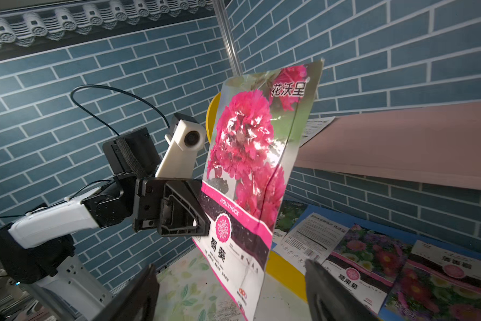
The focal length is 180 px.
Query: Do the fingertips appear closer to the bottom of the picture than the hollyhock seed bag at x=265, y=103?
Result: yes
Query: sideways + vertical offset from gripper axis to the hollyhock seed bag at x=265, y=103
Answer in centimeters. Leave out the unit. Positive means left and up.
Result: (-3.2, 6.3)
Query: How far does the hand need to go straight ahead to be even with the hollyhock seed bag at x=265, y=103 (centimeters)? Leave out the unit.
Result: 9.7
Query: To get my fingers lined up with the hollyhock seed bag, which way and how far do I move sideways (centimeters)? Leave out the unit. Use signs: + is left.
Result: -3.2
